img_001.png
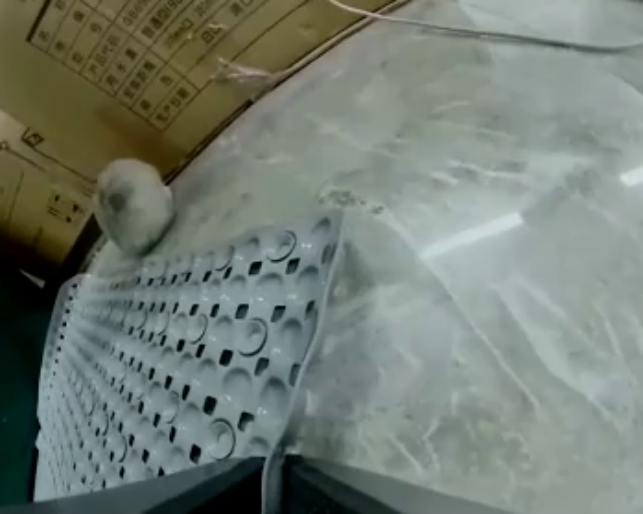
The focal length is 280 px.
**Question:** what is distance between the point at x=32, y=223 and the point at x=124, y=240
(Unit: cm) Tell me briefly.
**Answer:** approx 57.0 centimetres

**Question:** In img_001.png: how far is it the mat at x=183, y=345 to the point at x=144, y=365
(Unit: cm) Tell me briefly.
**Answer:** Just about 5.1 centimetres.

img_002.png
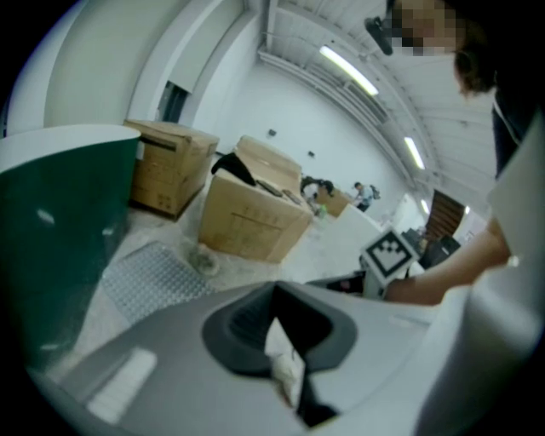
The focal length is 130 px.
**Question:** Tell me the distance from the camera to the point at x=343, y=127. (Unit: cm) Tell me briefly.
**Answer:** Roughly 279.2 centimetres.

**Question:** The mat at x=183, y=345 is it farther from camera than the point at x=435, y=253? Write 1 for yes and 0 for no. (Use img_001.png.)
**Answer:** 1

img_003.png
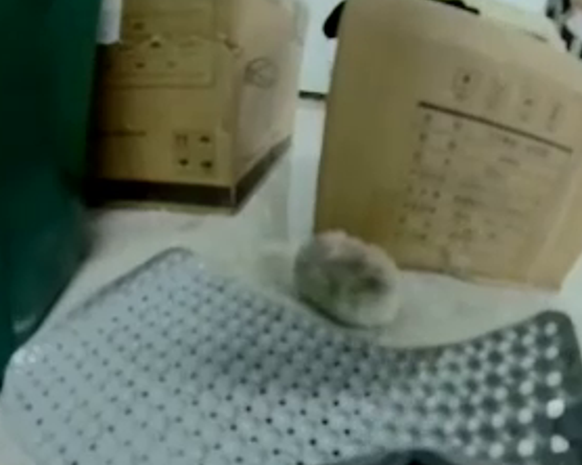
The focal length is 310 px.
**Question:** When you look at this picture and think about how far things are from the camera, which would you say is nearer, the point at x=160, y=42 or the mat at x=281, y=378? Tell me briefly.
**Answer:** The mat at x=281, y=378 is nearer the lens.

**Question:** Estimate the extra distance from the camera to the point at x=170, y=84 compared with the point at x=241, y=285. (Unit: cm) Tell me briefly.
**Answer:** By about 11.2 centimetres.

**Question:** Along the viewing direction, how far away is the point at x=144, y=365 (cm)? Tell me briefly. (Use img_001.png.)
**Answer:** About 17.8 centimetres from the camera.

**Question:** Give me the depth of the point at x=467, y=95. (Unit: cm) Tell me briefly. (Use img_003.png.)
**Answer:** Depth: 41.3 centimetres.

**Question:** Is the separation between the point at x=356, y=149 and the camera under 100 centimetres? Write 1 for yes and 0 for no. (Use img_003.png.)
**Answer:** 1

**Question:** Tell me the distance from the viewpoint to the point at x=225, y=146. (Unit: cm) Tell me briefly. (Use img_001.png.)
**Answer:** The point at x=225, y=146 sits about 35.2 centimetres away.

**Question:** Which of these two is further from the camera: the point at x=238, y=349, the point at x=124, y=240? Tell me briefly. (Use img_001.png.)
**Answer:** I'd go with the point at x=124, y=240.

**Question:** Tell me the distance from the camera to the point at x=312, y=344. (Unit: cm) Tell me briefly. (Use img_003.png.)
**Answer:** Its depth is about 41.2 centimetres.

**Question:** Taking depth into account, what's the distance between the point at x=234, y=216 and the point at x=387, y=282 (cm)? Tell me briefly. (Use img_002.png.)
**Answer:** About 60.0 centimetres.

